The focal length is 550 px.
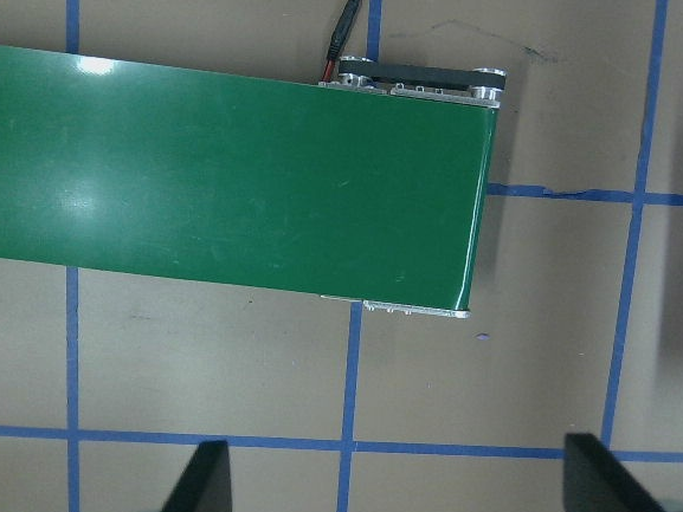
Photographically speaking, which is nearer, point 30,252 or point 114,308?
point 30,252

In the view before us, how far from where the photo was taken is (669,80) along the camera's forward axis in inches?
17.61

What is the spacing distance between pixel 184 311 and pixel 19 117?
0.194m

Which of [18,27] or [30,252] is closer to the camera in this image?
[30,252]

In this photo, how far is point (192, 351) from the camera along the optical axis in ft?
1.592

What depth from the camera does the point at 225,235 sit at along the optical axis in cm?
39.9

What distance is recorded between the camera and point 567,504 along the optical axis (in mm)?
143

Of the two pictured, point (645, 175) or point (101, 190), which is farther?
point (645, 175)

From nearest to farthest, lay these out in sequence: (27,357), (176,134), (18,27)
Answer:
(176,134), (18,27), (27,357)

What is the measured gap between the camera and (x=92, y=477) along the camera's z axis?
505mm

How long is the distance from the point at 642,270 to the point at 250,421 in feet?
1.223

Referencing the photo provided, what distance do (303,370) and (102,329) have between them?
7.00 inches

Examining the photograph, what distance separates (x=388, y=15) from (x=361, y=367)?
0.299 metres

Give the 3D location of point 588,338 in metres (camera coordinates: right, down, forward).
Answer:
(0.221, 0.074, 0.485)

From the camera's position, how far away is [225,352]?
0.485m

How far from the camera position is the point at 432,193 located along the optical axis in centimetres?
39.4

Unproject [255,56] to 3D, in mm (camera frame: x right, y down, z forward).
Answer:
(-70, -162, 442)

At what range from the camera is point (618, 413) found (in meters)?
0.498

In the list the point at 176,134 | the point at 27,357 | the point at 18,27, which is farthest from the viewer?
the point at 27,357

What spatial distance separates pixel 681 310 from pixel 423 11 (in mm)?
346

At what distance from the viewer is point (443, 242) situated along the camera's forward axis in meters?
0.399

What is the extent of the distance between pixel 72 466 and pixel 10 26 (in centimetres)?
38.0

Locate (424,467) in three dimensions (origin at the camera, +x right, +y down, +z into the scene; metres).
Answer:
(0.076, 0.195, 0.505)
